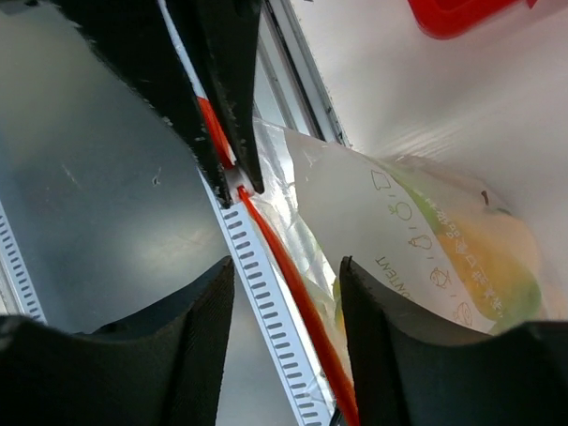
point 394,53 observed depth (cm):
31
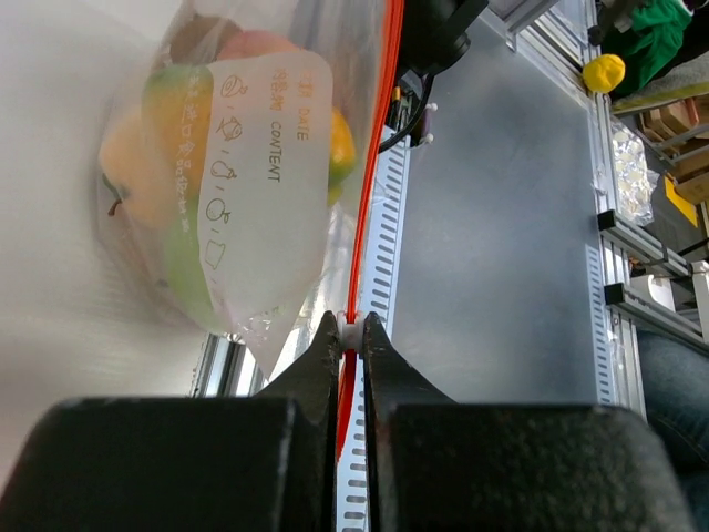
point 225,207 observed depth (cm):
17
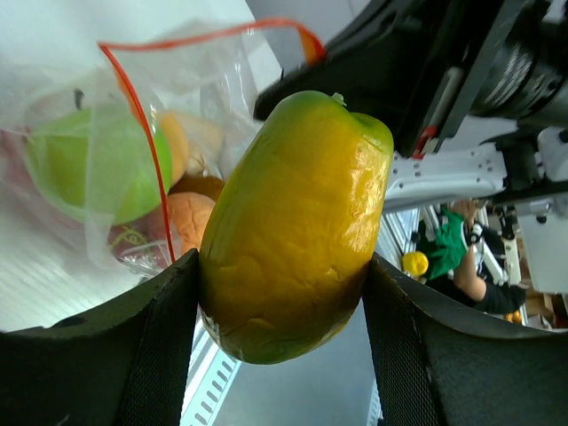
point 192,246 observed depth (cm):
26
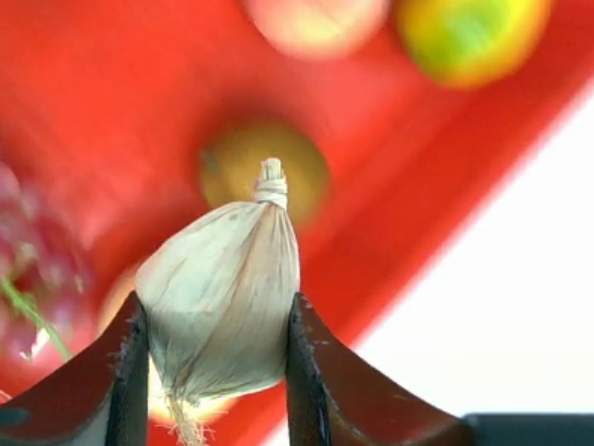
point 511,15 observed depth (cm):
32
